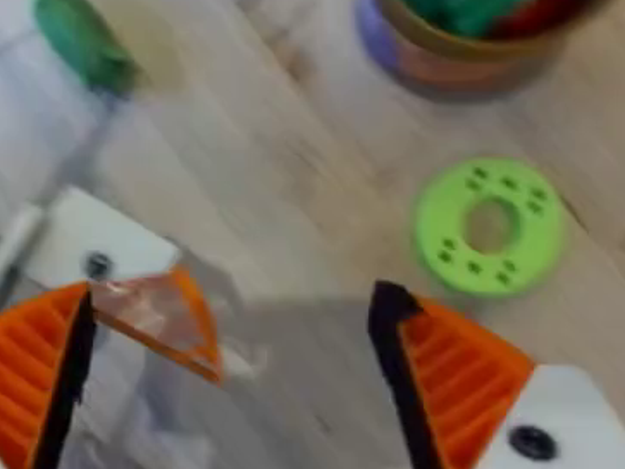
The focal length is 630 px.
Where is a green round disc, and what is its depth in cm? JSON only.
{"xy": [501, 273], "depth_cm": 39.1}
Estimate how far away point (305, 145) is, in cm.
42.0
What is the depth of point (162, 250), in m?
0.250
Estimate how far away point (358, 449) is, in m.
0.413
